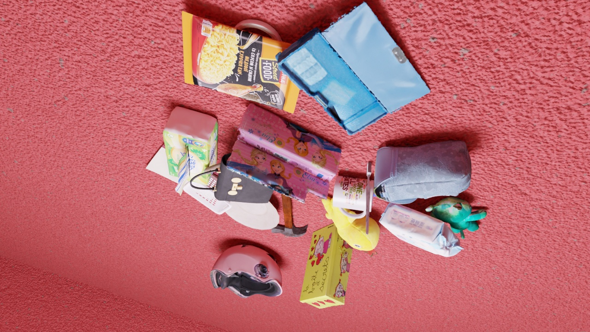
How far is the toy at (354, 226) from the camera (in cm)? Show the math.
Edges: (321, 201), (379, 230)
True size ~ 17.1 cm
Size in pixels = sqrt((379 - 321)**2 + (230 - 201)**2) = 65 px
Focal length ~ 420 px
Depth = focal length * true size / size in pixels = 420 * 17.1 / 65 = 110.5 cm
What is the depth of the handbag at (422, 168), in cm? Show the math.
Edges: (373, 177), (471, 167)
True size ~ 19.9 cm
Size in pixels = sqrt((471 - 373)**2 + (177 - 167)**2) = 99 px
Depth = focal length * true size / size in pixels = 420 * 19.9 / 99 = 84.4 cm
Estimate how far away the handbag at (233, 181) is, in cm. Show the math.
Edges: (221, 160), (268, 202)
True size ~ 14.7 cm
Size in pixels = sqrt((268 - 221)**2 + (202 - 160)**2) = 63 px
Depth = focal length * true size / size in pixels = 420 * 14.7 / 63 = 98.0 cm
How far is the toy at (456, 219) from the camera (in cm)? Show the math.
Edges: (440, 200), (478, 228)
True size ~ 11.2 cm
Size in pixels = sqrt((478 - 440)**2 + (228 - 200)**2) = 47 px
Depth = focal length * true size / size in pixels = 420 * 11.2 / 47 = 100.1 cm
